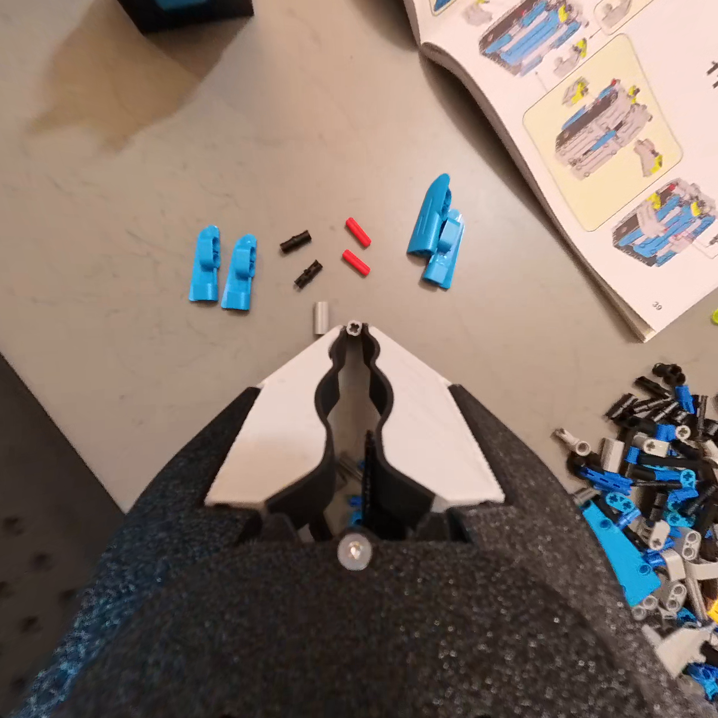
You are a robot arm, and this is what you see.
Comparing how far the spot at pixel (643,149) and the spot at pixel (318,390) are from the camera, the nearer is the spot at pixel (318,390).
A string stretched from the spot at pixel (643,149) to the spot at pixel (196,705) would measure 0.24m.
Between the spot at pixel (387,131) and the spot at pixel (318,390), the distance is 0.14m.
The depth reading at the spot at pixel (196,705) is 0.04m.
